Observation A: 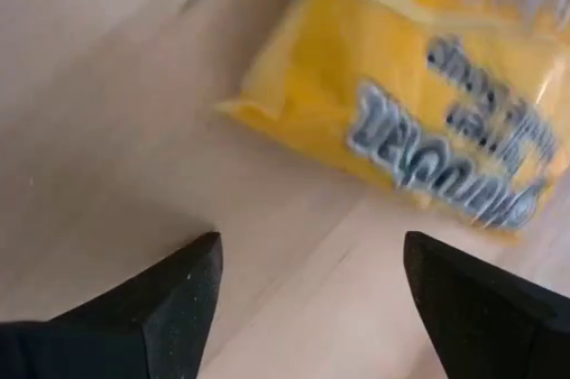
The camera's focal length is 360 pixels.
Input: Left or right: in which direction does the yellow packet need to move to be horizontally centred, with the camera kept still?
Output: left
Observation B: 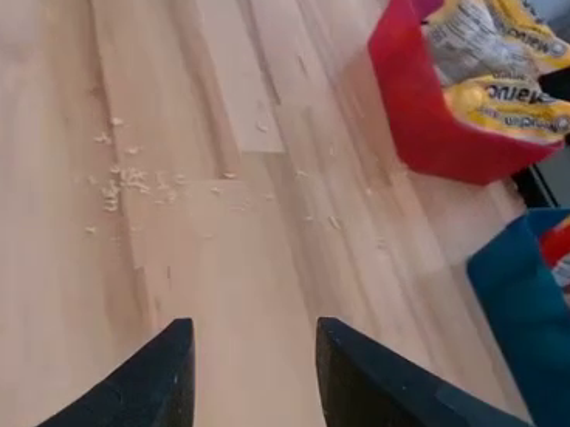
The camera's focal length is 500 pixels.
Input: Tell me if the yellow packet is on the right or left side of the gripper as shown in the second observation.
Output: right
